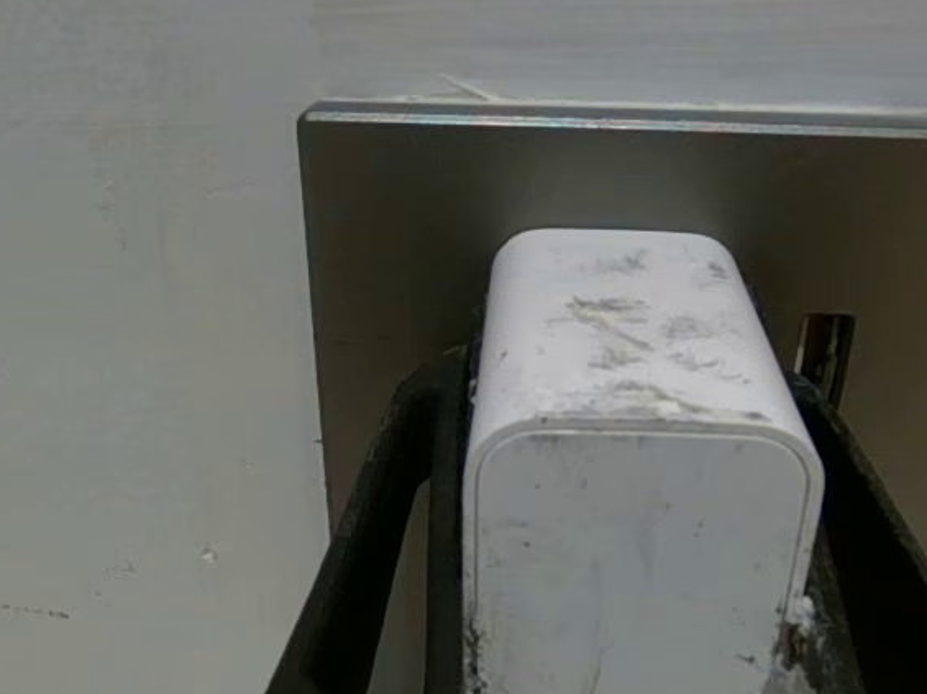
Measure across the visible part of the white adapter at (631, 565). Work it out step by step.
Physical size: about 3.1 cm
Edges: (464, 553), (806, 579)
Apparent size = sqrt((806 - 464)^2 + (579 - 553)^2) = 343 px
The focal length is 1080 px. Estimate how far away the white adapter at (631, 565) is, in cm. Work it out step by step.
Depth = focal length * physical size / apparent size = 1080 * 3.1 / 343 = 9.8 cm
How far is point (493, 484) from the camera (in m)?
0.092
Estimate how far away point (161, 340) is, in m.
0.141
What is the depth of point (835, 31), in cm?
12.2
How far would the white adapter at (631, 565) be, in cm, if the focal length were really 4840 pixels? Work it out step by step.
Depth = focal length * physical size / apparent size = 4840 * 3.1 / 343 = 43.7 cm
